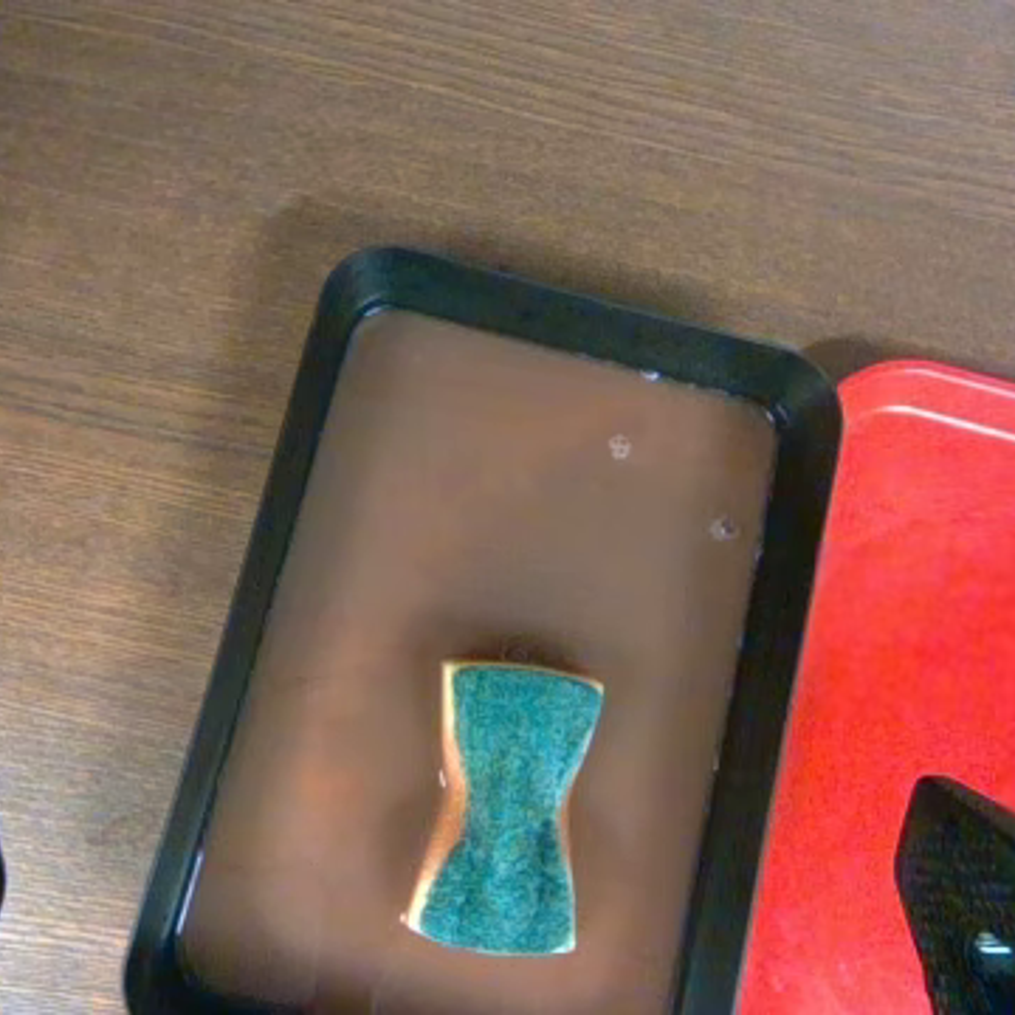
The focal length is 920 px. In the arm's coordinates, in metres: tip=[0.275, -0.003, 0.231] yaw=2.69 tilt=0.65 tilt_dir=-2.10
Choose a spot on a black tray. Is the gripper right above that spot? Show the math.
Black tray: at (260, 565)
Going straight down, the gripper lands at: (417, 733)
Offset right in the picture ≈ -0.055 m
Offset up in the picture ≈ 0.057 m
Picture right, in the arm's axes = (cos(yaw), sin(yaw)) = (cos(2.69), sin(2.69)) = (-0.900, 0.436)
Picture up, in the arm's axes = (-sin(yaw), cos(yaw)) = (-0.436, -0.900)
Move = offset right × picture right + offset up × picture up = -0.055 × (-0.900, 0.436) + 0.057 × (-0.436, -0.900) = (0.025, -0.075) m
Goal = tip + move = (0.275, -0.003) + (0.025, -0.075) = (0.300, -0.078) m
Length of the move = √(0.025² + (-0.075)²) = 0.079 m
Lined up (within 0.02 m)? 0.079 ≥ 0.02, so no
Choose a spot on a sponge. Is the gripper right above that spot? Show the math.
Sponge: at (511, 804)
Going straight down, the gripper lands at: (417, 733)
Offset right in the picture ≈ 0.030 m
Offset up in the picture ≈ -0.021 m
Picture right, in the arm's axes = (cos(yaw), sin(yaw)) = (cos(2.69), sin(2.69)) = (-0.900, 0.436)
Picture up, in the arm's axes = (-sin(yaw), cos(yaw)) = (-0.436, -0.900)
Move = offset right × picture right + offset up × picture up = 0.030 × (-0.900, 0.436) + (-0.021) × (-0.436, -0.900) = (-0.018, 0.032) m
Goal = tip + move = (0.275, -0.003) + (-0.018, 0.032) = (0.257, 0.029) m
Length of the move = √((-0.018)² + 0.032²) = 0.037 m
Lined up (within 0.02 m)? 0.037 ≥ 0.02, so no
